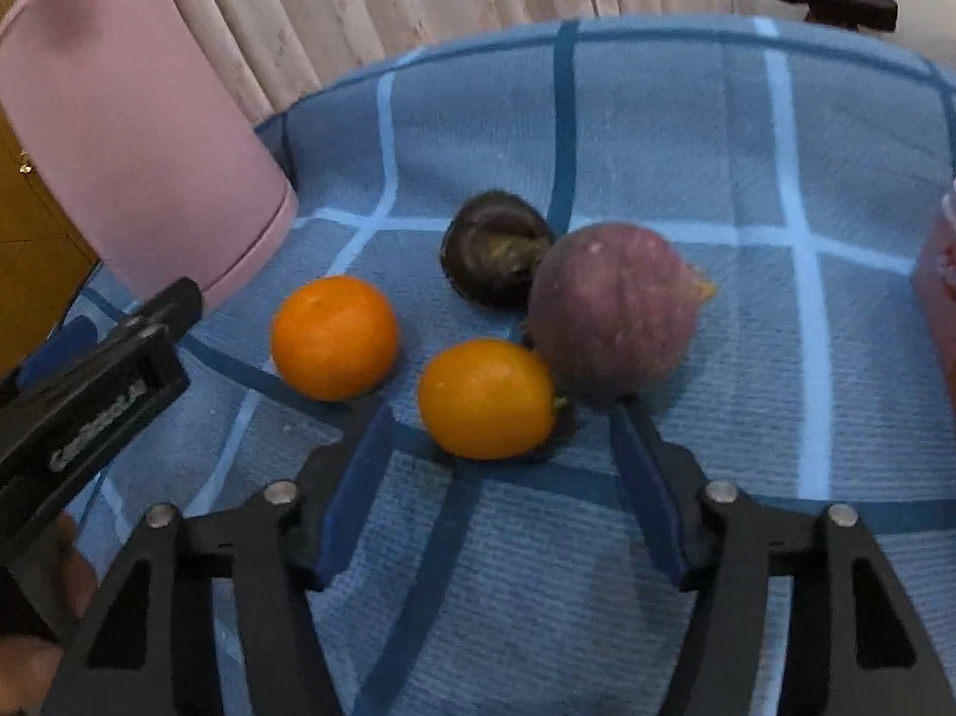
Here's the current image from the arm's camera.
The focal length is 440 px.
Q: Does the left side of the frame lie nearer to the mandarin at <333, 336> than the right side does?
A: yes
Q: Is the small orange fruit at <484, 398>'s center x pixel coordinate greater than the mandarin at <333, 336>'s?
A: yes
